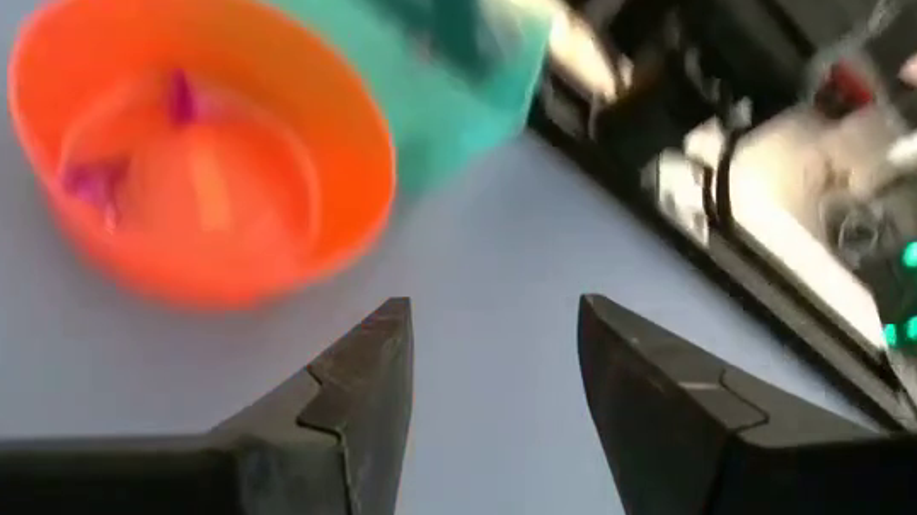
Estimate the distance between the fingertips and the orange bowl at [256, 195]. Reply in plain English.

The orange bowl at [256, 195] sits 140 mm from the gripper's fingertips.

